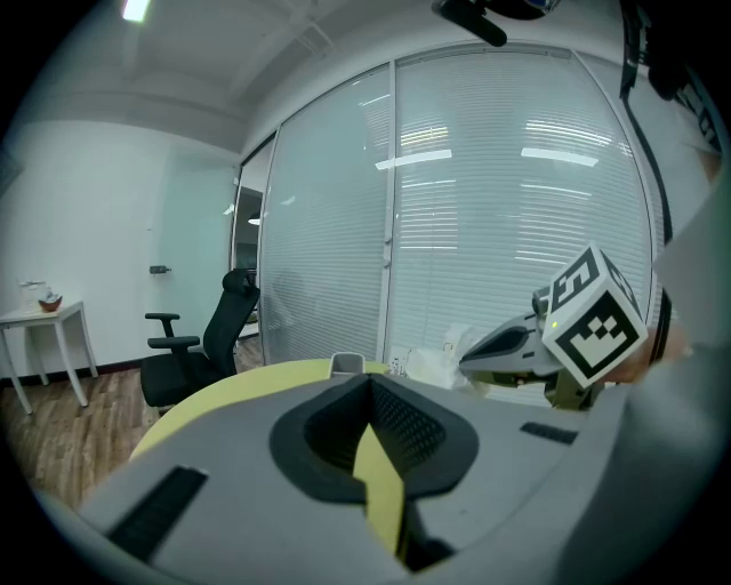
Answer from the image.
Range to point [458, 175], in cm?
~51.7 centimetres
The black office chair at [210, 342] and the yellow-green table at [223, 400]: which is further from the camera?
the black office chair
Give me the difference in range between point [410, 147] and the grey container at [346, 366], the first being farther. I need it in cm.
~9.9 centimetres
Depth reading at point [225, 247], in cm?
~158.9 centimetres
Depth check: which is nearer the camera, point [305, 185] or point [241, 229]?
point [305, 185]
Say the depth of point [392, 150]. I need it in cm.
~61.8 centimetres
Q: distance between point [415, 238] and the grey container at [346, 366], in cm?
~50.6 centimetres
